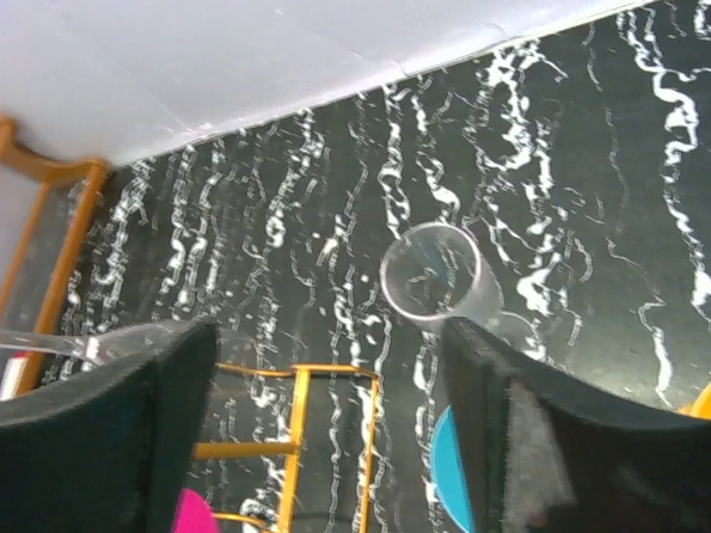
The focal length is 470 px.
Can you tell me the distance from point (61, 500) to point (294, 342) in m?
0.459

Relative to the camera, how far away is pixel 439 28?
0.537 metres

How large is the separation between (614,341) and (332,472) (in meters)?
0.279

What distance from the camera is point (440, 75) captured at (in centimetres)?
55.5

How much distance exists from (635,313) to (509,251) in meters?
0.117

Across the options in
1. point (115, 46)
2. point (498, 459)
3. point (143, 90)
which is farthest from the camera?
point (143, 90)

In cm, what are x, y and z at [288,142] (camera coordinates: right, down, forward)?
(-9.0, -16.6, 63.4)

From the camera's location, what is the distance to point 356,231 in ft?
1.750

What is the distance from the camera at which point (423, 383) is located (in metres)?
0.439

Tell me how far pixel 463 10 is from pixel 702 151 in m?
0.280

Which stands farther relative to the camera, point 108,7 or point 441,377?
point 108,7

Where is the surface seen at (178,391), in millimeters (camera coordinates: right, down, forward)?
(-42, 30, 111)

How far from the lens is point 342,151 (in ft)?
1.919

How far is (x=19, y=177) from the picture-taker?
2.806ft

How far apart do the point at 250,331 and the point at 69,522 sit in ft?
1.620

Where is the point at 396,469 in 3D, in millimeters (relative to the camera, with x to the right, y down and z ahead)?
(37, 184, 424)

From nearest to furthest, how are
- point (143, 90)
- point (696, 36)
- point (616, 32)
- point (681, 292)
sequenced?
point (681, 292), point (696, 36), point (616, 32), point (143, 90)

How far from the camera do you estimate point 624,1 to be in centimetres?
47.8

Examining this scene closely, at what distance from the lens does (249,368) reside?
536 mm

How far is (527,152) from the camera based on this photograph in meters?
0.471

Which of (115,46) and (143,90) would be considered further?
(143,90)

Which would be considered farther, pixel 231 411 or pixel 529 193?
pixel 231 411

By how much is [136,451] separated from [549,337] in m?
0.378
